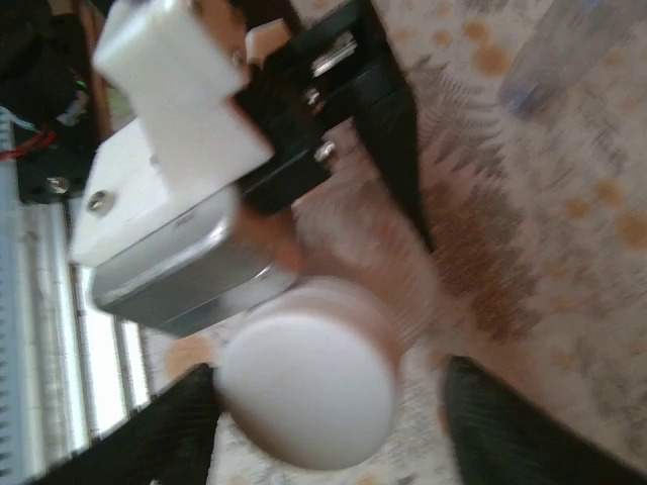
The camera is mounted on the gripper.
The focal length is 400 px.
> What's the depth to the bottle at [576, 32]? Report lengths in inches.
about 11.3 in
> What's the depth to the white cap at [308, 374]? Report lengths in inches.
about 3.2 in
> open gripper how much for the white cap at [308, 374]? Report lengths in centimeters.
about 3.6 cm
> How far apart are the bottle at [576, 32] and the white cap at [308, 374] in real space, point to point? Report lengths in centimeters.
about 33.4 cm
